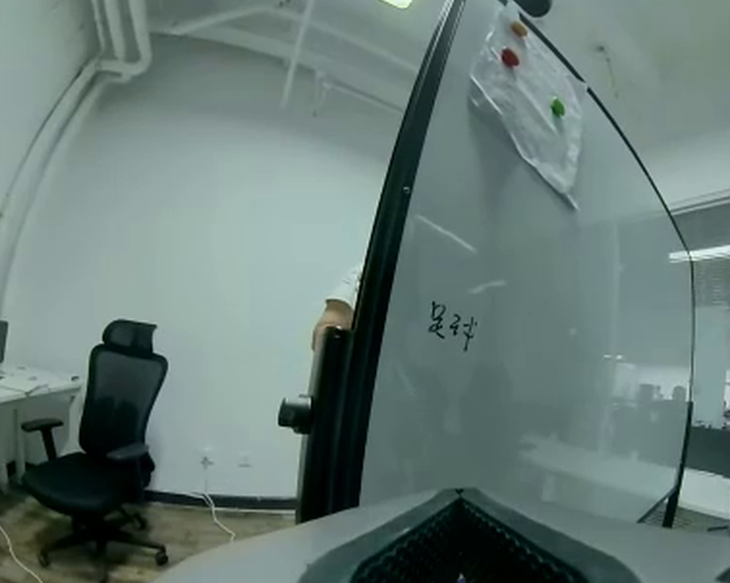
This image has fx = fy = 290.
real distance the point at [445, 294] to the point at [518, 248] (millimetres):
108
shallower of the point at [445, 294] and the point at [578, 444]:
point at [445, 294]
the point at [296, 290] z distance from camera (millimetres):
2184
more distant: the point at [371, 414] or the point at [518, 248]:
point at [518, 248]
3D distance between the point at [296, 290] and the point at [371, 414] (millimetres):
2057
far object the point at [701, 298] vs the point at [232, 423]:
point at [232, 423]
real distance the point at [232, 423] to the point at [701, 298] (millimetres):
3144
